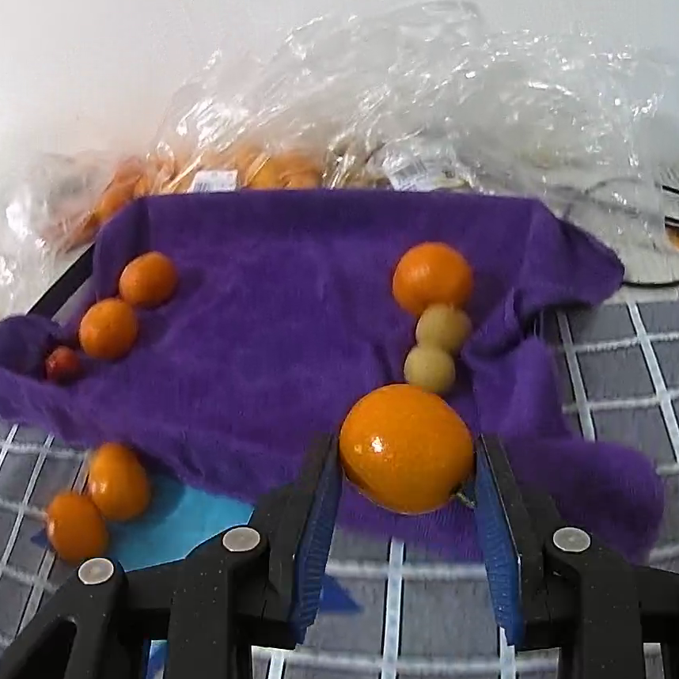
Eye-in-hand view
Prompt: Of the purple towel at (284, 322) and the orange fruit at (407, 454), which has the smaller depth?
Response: orange fruit

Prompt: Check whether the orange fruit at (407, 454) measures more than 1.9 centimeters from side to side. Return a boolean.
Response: true

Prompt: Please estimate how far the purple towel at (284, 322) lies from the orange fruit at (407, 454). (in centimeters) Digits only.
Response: 18.9

